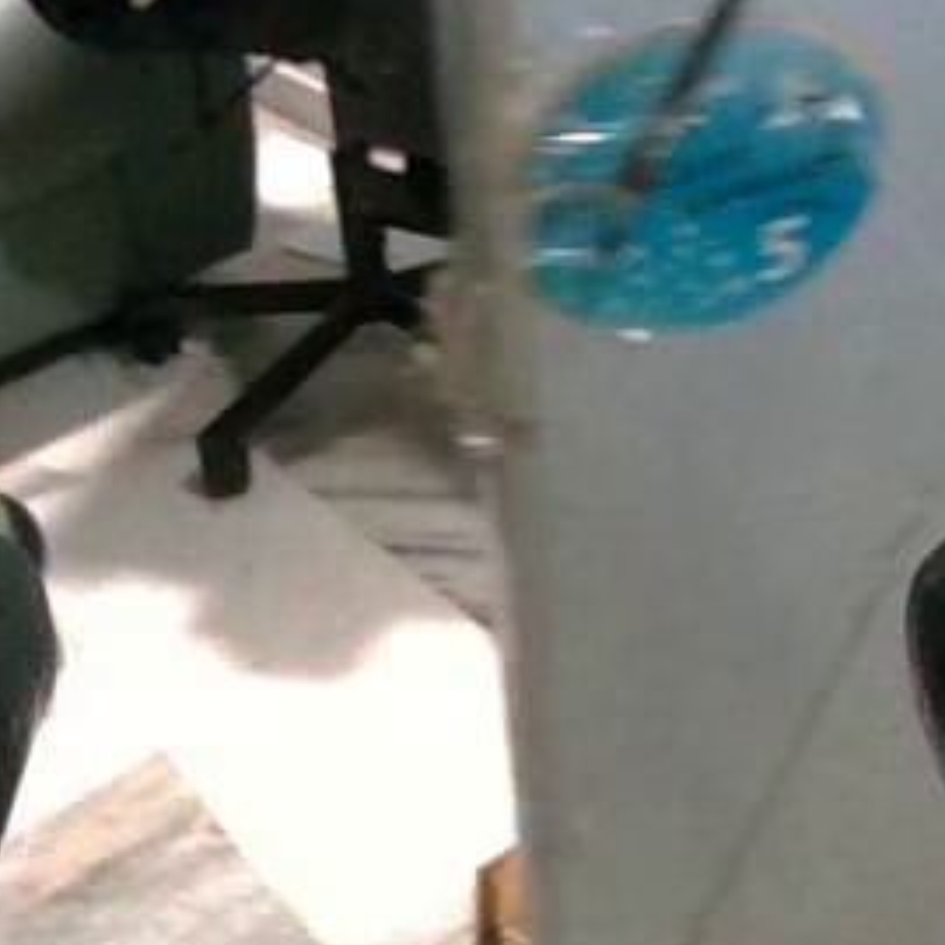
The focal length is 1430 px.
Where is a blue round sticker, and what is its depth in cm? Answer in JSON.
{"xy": [761, 187], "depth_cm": 30.1}
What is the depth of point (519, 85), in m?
0.281
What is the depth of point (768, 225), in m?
0.307
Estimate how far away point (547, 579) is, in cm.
35.9
